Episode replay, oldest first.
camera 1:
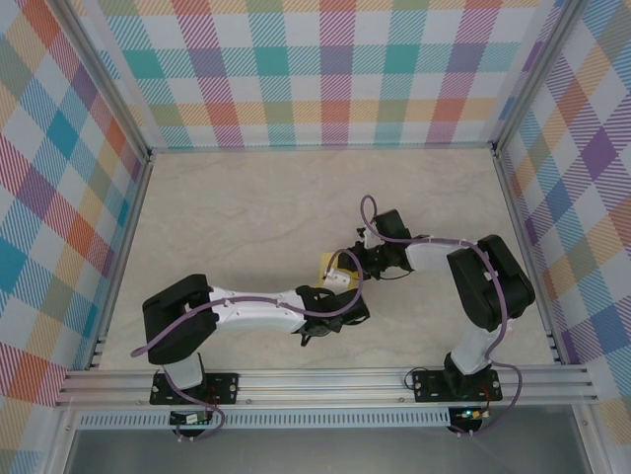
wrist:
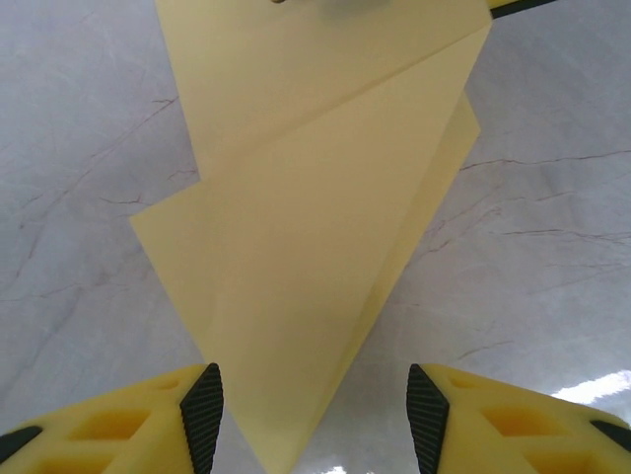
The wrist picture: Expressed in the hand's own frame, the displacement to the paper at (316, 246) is 0.2 centimetres to the right, 1.2 centimetres up and 5.0 centimetres forward.
